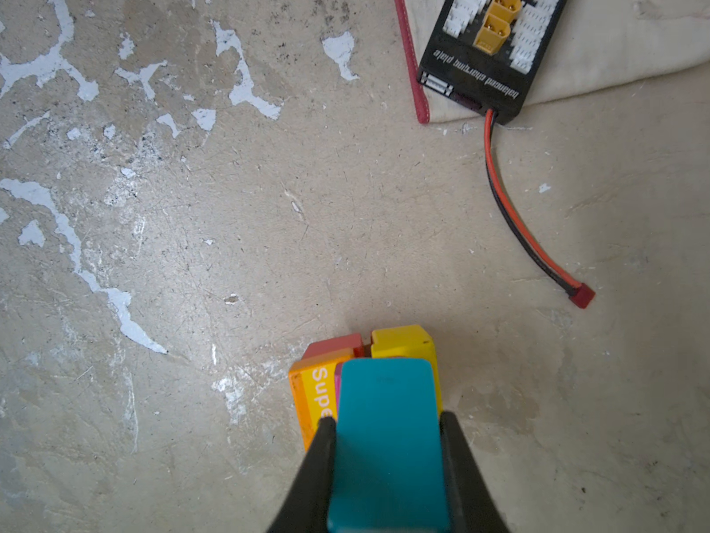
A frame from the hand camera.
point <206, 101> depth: 20.3 centimeters
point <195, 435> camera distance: 20.8 centimeters
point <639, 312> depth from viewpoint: 20.1 centimeters
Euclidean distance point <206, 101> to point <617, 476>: 37.6 centimeters
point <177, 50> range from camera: 20.3 centimeters
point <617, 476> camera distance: 20.4 centimeters
